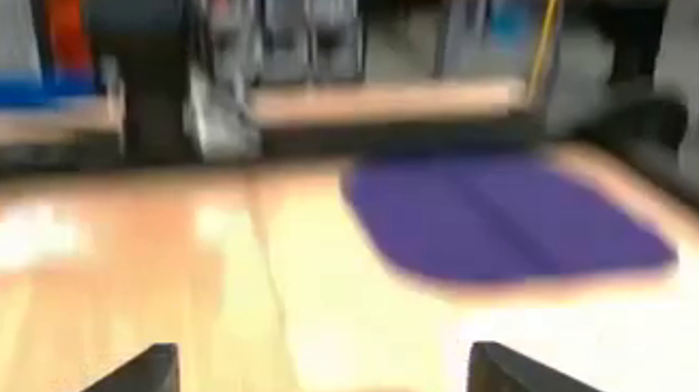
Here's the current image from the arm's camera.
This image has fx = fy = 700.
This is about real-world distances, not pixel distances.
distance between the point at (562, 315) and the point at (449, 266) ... 71mm
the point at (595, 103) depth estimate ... 636mm
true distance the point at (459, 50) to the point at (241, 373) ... 2382mm
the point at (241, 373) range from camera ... 330mm
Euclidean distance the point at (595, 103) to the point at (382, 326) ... 357mm
